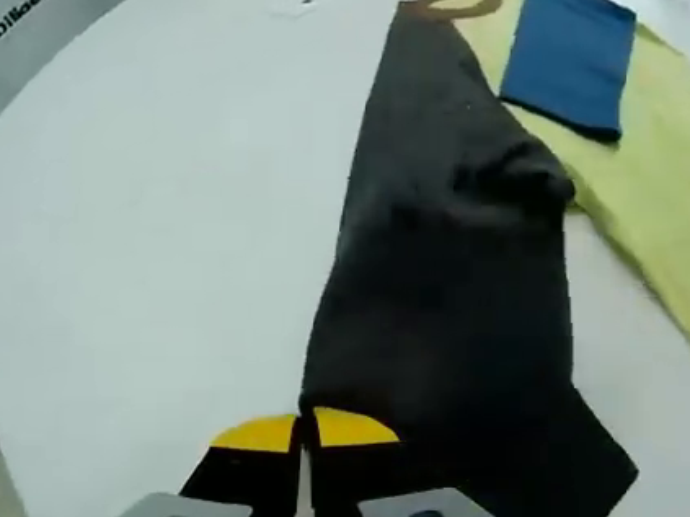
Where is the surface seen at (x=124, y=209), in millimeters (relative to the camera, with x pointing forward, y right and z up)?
(203, -151, 35)

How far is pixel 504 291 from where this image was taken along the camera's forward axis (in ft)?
0.454

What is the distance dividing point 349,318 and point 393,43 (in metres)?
0.210

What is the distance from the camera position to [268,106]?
0.718 ft

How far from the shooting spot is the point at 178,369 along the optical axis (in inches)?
6.00

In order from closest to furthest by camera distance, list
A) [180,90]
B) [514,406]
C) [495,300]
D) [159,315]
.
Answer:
[514,406]
[495,300]
[159,315]
[180,90]

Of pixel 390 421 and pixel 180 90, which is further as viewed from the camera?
pixel 180 90

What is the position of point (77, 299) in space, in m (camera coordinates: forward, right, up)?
(0.179, -0.177, -0.028)

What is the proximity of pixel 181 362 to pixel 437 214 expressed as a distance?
5.68 inches

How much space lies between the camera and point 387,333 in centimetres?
14.1

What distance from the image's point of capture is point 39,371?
161mm

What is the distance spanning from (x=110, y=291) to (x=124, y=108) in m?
0.198

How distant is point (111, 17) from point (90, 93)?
37.3 centimetres

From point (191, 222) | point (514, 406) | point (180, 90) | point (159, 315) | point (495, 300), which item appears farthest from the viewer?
point (180, 90)

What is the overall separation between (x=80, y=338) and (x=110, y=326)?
2.9 centimetres

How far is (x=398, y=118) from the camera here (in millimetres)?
192

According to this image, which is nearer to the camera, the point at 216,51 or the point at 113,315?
the point at 113,315

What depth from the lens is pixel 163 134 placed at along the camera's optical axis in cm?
22.9

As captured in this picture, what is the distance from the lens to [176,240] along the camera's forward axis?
184 mm

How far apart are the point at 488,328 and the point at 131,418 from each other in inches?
7.12

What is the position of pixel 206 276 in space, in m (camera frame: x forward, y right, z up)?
(0.172, -0.073, -0.010)

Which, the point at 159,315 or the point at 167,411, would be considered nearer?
the point at 167,411

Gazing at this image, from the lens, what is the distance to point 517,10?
0.231m
